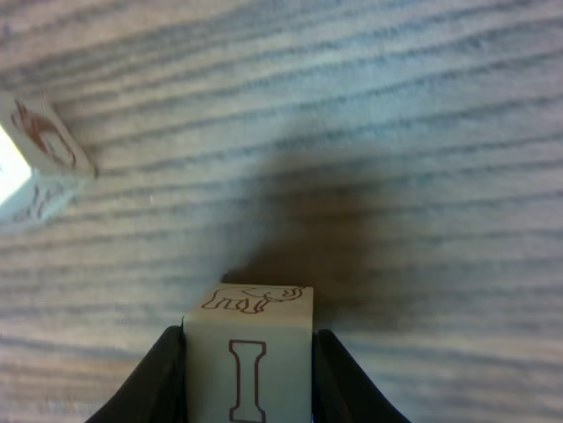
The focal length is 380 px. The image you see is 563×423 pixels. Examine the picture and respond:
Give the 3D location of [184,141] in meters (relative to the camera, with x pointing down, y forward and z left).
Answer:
(-0.022, 0.118, 0.030)

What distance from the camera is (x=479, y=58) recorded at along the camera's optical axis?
107mm

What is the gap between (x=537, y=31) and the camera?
105mm

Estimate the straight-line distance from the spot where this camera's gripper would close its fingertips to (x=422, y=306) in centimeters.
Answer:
5.1

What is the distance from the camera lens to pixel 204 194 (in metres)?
0.119

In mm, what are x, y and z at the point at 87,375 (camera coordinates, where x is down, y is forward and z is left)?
(57, 128, 67)

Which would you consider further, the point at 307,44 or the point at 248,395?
the point at 307,44

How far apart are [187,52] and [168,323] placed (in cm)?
8.7

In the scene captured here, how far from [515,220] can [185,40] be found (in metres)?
0.110

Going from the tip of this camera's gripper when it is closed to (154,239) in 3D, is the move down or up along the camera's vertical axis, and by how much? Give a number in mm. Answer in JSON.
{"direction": "up", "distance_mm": 26}

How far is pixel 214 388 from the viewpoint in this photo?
83 millimetres

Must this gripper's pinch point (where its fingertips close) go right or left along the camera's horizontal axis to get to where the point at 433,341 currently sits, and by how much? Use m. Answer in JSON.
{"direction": "right", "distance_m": 0.050}

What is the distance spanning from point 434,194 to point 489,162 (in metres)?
0.017

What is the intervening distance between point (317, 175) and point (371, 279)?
3.5 centimetres

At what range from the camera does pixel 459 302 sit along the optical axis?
0.112 metres

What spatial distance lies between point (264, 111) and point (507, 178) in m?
0.071

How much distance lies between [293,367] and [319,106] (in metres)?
0.072

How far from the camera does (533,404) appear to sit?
0.112 m

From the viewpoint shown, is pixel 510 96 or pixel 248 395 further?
pixel 510 96

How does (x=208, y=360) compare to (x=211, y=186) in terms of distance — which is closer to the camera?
(x=208, y=360)

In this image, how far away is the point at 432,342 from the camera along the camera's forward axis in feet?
0.375

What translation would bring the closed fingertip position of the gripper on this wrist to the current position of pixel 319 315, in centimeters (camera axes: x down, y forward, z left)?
(-0.3, 2.3, -1.7)

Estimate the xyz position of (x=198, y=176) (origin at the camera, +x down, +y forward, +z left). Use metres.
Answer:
(-0.011, 0.118, 0.026)

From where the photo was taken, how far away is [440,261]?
4.42 inches

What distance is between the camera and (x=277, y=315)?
0.288 ft
